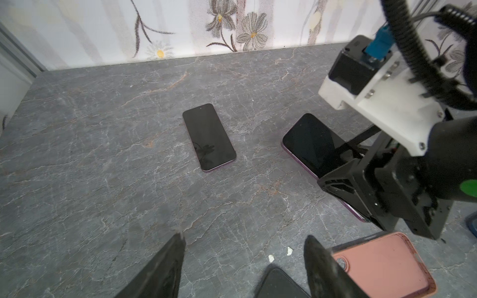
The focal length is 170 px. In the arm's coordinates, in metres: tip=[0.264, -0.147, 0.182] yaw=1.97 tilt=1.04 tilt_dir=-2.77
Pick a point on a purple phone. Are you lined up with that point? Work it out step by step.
Purple phone: at (310, 141)
Spot straight below the gripper: (235, 254)
Offset right in the picture ≈ 0.101 m
Offset up in the picture ≈ 0.124 m
Picture right, in the arm's axes = (cos(yaw), sin(yaw)) = (cos(1.97), sin(1.97)) = (-0.389, 0.921)
Picture up, in the arm's axes = (-sin(yaw), cos(yaw)) = (-0.921, -0.389)
Move = offset right × picture right + offset up × picture up = 0.101 × (-0.389, 0.921) + 0.124 × (-0.921, -0.389) = (-0.153, 0.045) m
New position = tip + move = (0.264, -0.147) + (-0.153, 0.045) = (0.111, -0.102) m
Length of the move = √((-0.153)² + 0.045²) = 0.159 m
Lined up (within 0.02 m)? 0.159 ≥ 0.02, so no
